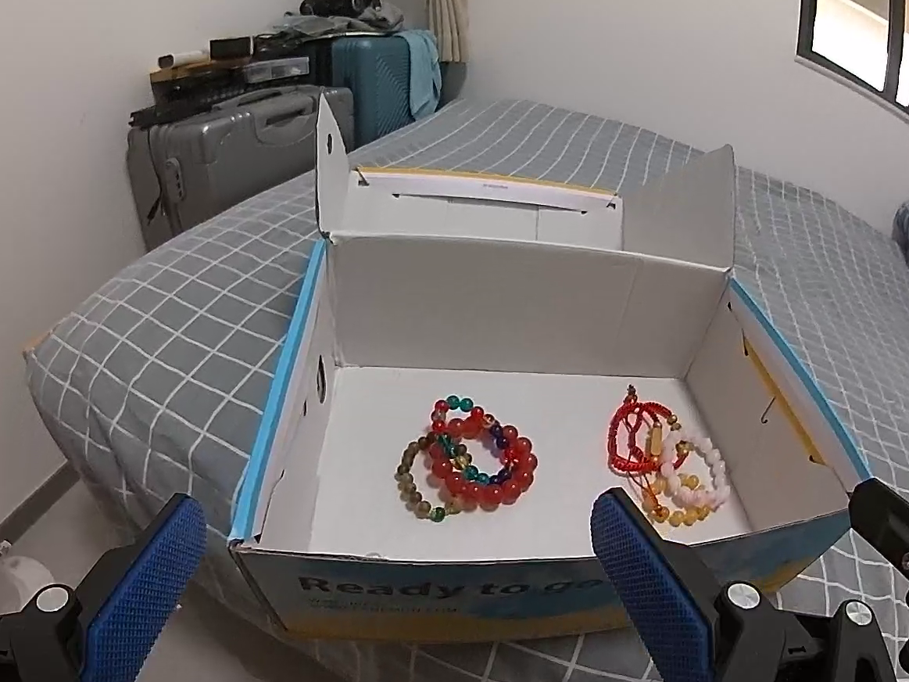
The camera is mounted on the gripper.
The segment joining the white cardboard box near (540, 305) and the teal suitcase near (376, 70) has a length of 88 cm.
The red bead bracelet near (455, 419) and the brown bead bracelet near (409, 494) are 7 cm apart.
